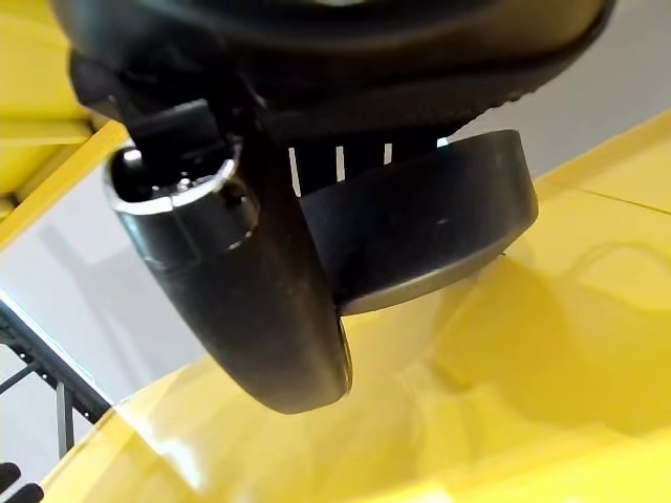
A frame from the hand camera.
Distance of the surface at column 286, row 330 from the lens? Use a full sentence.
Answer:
The surface at column 286, row 330 appears at a camera distance of 67 mm.
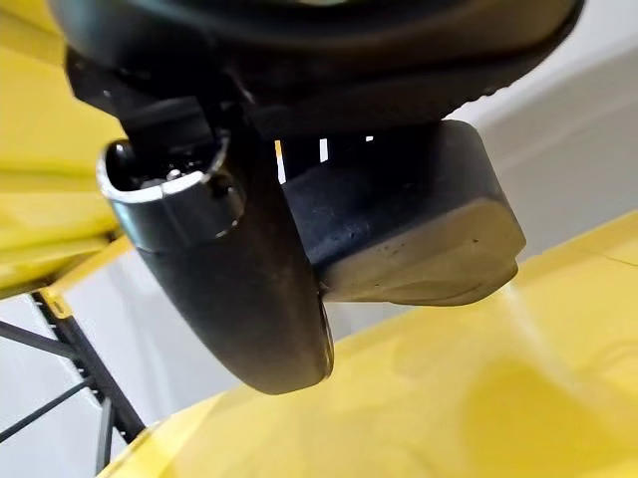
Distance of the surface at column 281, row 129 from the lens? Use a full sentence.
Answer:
The surface at column 281, row 129 appears at a camera distance of 57 mm.
